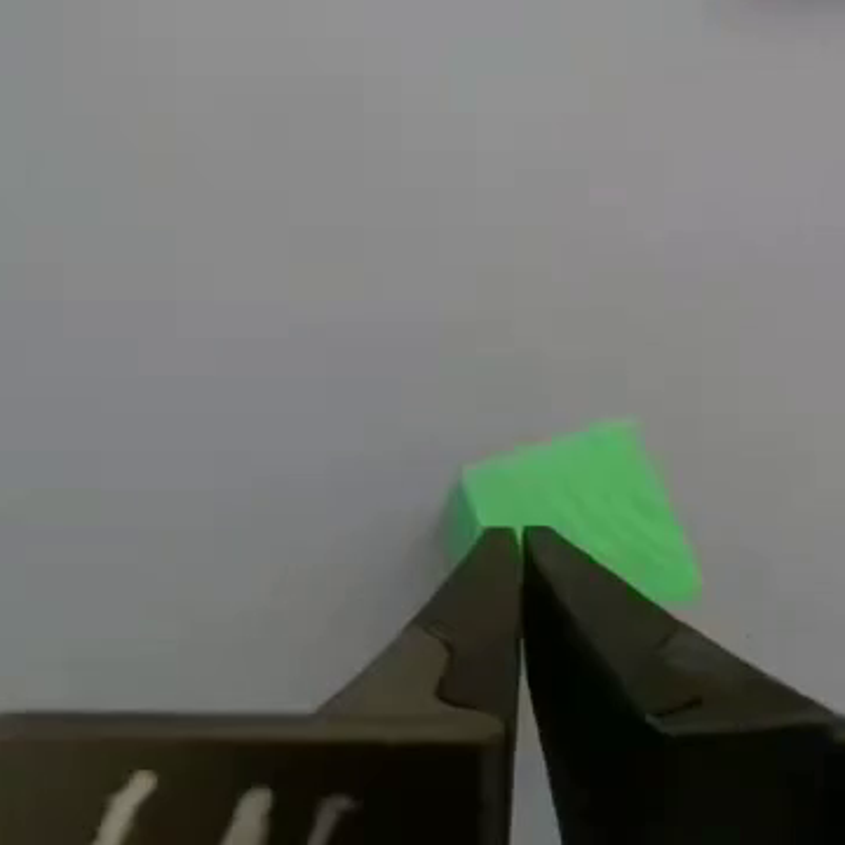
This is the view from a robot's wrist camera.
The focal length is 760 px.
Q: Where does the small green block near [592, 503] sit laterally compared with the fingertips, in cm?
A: 1.6 centimeters to the right, more or less.
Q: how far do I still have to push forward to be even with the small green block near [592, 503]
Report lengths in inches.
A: Still 0.9 inches.
